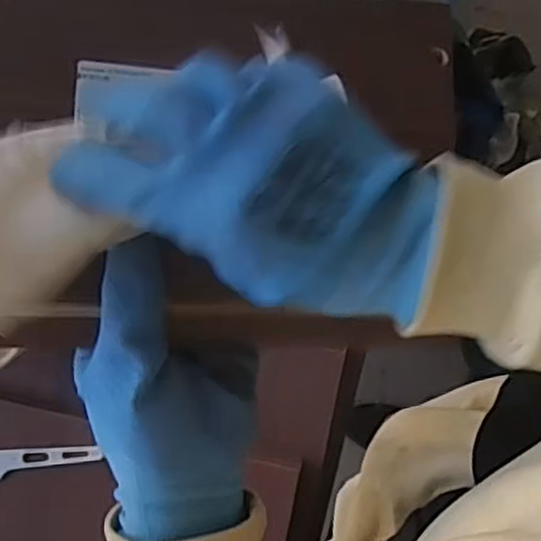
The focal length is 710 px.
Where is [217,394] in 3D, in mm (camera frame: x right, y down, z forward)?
(-25, 58, 335)

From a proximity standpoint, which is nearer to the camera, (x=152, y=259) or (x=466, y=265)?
(x=466, y=265)

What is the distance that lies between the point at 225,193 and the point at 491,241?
0.103 meters

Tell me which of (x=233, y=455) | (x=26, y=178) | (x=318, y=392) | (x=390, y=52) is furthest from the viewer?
(x=318, y=392)

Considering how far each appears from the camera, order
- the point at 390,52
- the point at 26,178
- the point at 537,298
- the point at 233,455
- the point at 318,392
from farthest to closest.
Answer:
1. the point at 318,392
2. the point at 390,52
3. the point at 233,455
4. the point at 26,178
5. the point at 537,298

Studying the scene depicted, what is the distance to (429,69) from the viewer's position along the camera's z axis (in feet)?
1.239

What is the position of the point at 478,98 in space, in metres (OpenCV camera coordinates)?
(0.252, -0.208, 0.844)

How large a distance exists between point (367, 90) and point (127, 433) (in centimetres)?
21.3

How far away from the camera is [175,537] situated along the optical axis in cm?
31.7

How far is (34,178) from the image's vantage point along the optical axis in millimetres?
305

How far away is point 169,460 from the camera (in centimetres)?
31.3

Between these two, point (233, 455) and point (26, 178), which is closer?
point (26, 178)

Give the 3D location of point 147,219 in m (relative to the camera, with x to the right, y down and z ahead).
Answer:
(-0.047, -0.020, 0.275)

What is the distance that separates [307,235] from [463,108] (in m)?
0.647

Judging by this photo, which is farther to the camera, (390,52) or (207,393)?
(390,52)

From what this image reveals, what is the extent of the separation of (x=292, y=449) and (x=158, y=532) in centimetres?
24.1

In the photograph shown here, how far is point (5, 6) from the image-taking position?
1.150ft

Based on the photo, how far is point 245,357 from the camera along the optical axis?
0.365 metres

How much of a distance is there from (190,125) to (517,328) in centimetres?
14.8

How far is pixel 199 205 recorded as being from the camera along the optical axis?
264 mm

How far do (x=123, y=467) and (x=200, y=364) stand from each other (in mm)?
60

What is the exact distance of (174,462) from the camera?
0.314 meters

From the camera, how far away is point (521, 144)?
1125 mm
